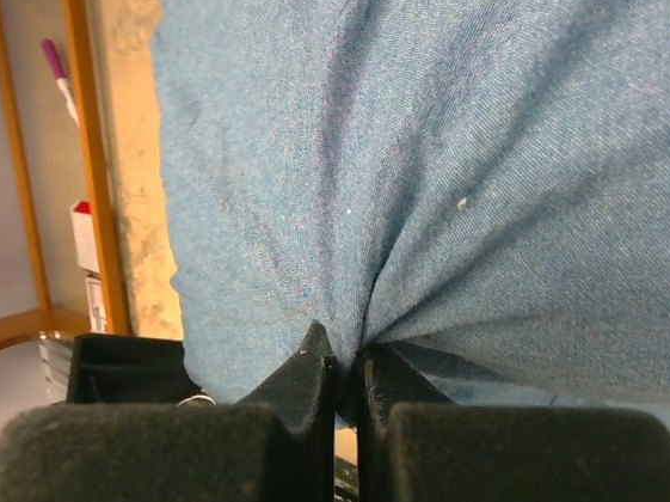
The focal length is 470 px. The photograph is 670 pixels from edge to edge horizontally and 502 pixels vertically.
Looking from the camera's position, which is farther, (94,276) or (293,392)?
(94,276)

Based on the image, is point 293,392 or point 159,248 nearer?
point 293,392

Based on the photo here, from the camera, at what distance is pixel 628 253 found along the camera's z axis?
4.03 inches

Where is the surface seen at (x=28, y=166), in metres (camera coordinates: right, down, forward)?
(-0.377, -0.103, 0.586)

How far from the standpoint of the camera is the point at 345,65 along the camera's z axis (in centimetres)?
12.6

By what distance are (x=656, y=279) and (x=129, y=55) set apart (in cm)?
47.9

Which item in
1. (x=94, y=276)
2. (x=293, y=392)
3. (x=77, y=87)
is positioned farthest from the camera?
(x=94, y=276)

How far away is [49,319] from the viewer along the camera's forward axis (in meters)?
0.60

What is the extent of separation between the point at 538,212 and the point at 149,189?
44.0 centimetres

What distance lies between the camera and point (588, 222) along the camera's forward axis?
104 millimetres

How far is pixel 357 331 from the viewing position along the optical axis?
113 mm

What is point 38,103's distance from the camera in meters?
0.55

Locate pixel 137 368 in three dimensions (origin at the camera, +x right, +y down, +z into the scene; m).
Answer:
(-0.099, 0.059, 0.235)

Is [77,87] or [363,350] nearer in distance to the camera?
[363,350]

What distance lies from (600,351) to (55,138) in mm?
597

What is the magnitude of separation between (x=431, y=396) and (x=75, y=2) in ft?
1.71

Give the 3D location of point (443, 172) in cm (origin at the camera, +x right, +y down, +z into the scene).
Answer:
(2.5, -1.8, 11.0)

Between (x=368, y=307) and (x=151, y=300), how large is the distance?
0.46 metres

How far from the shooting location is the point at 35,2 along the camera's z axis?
0.52m

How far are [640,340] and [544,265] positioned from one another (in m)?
0.03

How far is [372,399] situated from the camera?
3.04 inches

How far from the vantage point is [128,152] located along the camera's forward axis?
0.48 m

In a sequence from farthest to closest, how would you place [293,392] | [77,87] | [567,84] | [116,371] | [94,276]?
[94,276], [77,87], [116,371], [567,84], [293,392]
